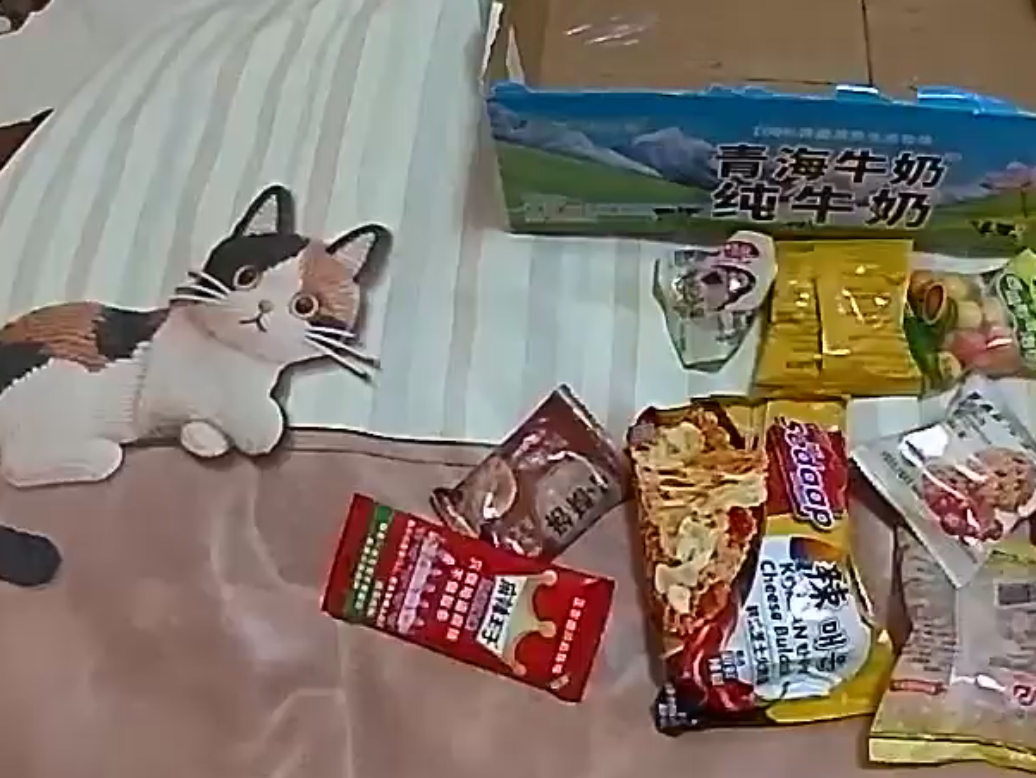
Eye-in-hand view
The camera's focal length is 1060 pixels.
### If you ran np.fliplr on the photo, which side would the cardboard box at x=828, y=176 appear on, right or left?
left

### Would light from a torch held at the yellow packet at x=837, y=321 have to travel left or right across the picture to reach the red sachet at x=468, y=596?
left

